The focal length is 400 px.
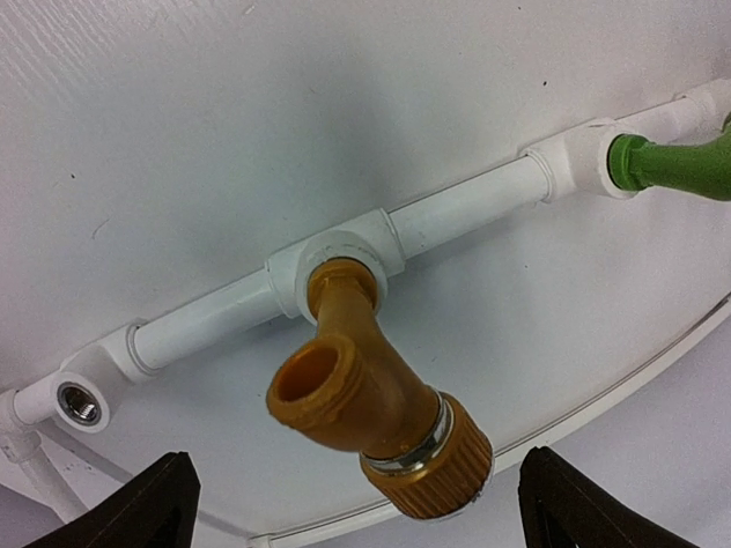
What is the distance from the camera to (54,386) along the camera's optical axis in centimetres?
15.4

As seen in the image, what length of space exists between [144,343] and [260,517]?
35.5 centimetres

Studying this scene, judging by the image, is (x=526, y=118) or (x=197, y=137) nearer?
(x=197, y=137)

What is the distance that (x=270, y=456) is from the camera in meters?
0.329

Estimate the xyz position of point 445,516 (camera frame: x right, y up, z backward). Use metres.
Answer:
(0.024, -0.071, -0.101)

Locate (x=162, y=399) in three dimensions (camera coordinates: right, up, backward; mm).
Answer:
(-144, -90, -249)

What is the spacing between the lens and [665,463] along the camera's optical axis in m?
0.428

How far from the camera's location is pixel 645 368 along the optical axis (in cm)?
47.0

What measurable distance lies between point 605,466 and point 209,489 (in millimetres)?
536

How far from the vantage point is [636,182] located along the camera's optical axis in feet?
0.507

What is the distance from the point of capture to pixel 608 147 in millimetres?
163

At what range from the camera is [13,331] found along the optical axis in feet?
0.591

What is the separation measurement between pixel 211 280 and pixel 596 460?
583mm

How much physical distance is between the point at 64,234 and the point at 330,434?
0.178 m

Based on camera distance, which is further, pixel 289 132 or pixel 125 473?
pixel 125 473

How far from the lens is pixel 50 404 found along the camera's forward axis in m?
0.182

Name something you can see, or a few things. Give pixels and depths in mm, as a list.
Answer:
- brass faucet (366, 395): 74 mm
- empty socket (82, 402): 161 mm

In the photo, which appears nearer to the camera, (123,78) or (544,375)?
(123,78)
